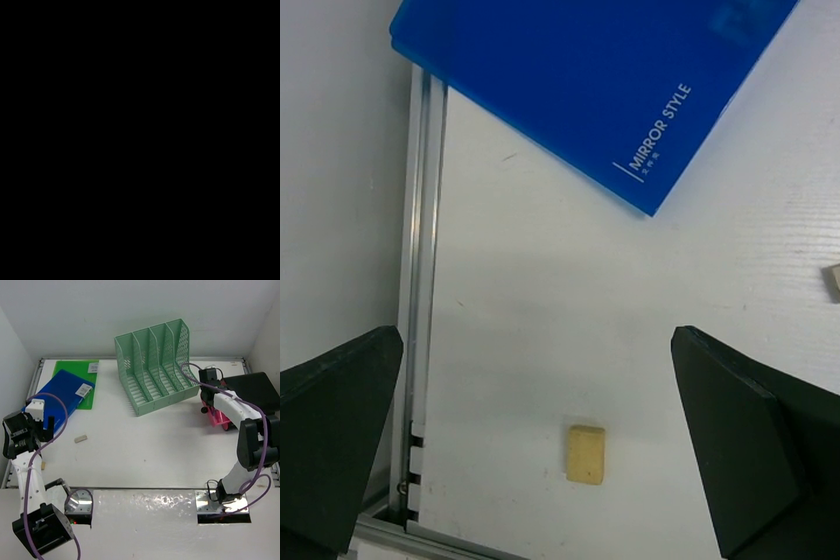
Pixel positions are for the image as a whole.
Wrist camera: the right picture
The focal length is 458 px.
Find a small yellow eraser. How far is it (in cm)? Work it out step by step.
Position in the image: (584, 453)
Endpoints: (583, 483), (585, 425)
Apparent size = √((585 - 583)² + (483 - 425)²) = 58 px
True size ≈ 3.5 cm
Depth = focal length · true size / apparent size = 458 · 3.5 / 58 = 27.6 cm
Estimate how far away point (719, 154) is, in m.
0.26
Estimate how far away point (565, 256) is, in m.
0.29
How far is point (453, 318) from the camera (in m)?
0.32
